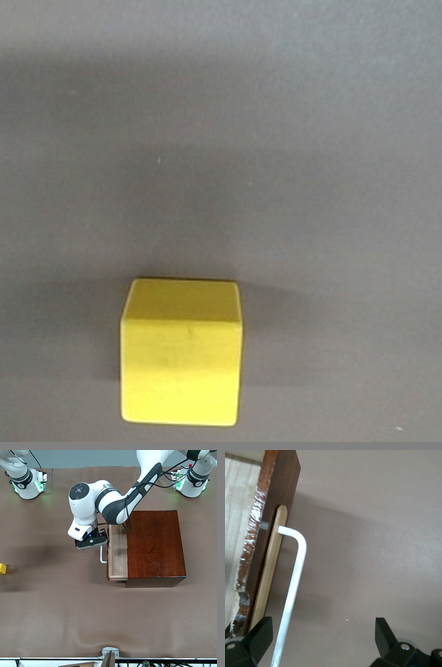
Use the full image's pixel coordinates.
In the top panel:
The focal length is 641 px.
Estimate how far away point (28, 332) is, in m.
0.310
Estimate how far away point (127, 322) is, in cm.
25.8
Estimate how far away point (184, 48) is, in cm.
26.3
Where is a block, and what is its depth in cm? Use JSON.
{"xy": [180, 353], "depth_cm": 26.0}
